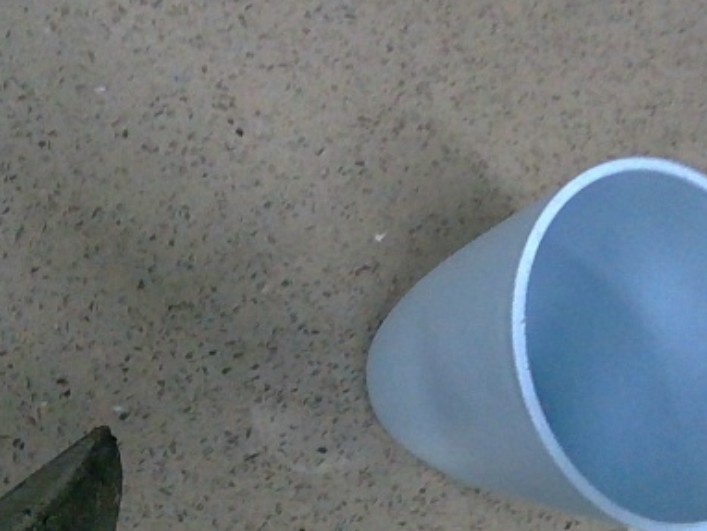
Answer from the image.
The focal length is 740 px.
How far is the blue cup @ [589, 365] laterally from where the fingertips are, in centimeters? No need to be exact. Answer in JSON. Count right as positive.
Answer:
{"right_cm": 6}
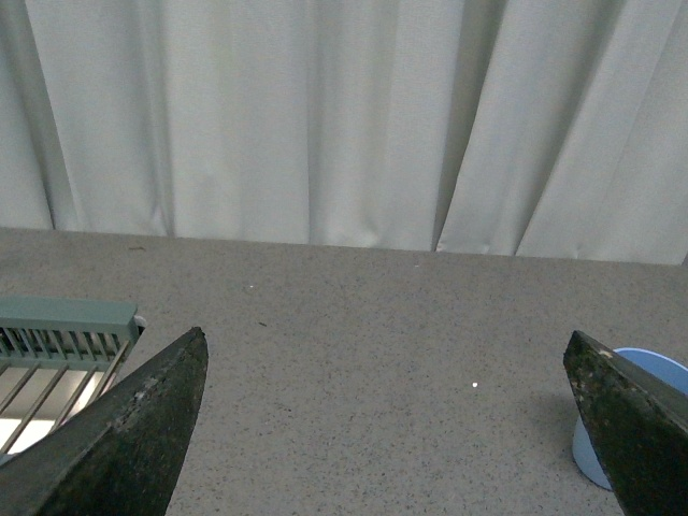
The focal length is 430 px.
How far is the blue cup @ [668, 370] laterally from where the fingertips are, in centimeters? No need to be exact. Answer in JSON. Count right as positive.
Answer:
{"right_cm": 26}
